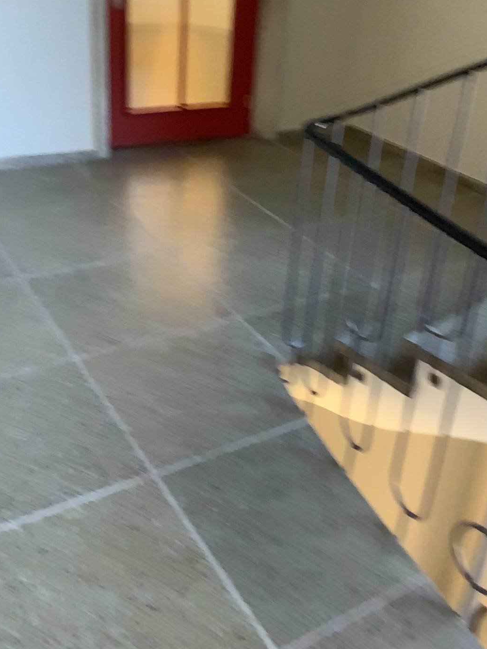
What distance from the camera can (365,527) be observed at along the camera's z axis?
2.15 meters

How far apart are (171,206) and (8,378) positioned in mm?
1710

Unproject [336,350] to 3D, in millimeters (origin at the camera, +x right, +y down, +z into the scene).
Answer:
(336, 94, 2701)

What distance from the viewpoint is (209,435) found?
2.46 meters

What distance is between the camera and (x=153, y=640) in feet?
5.91

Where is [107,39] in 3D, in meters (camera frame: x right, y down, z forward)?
(-0.79, -1.65, 4.28)

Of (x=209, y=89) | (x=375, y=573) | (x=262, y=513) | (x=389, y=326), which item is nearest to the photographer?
(x=375, y=573)

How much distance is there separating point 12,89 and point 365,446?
2957mm

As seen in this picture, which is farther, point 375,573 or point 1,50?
point 1,50

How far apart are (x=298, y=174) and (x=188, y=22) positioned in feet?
3.82

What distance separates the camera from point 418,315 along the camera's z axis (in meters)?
3.09

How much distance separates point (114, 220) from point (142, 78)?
1.24m

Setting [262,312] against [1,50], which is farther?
[1,50]

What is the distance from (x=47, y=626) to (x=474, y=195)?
3.64 metres

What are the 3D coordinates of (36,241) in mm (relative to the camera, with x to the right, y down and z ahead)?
(-981, -395, 3577)

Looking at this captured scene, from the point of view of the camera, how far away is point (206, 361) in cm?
282

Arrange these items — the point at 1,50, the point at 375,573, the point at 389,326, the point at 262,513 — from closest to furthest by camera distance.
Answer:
1. the point at 375,573
2. the point at 262,513
3. the point at 389,326
4. the point at 1,50

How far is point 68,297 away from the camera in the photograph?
314cm

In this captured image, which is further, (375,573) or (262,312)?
(262,312)

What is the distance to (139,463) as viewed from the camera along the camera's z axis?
2311 millimetres

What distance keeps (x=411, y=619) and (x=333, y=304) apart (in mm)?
1531

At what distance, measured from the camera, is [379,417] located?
2.11 meters

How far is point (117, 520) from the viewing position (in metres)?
2.11
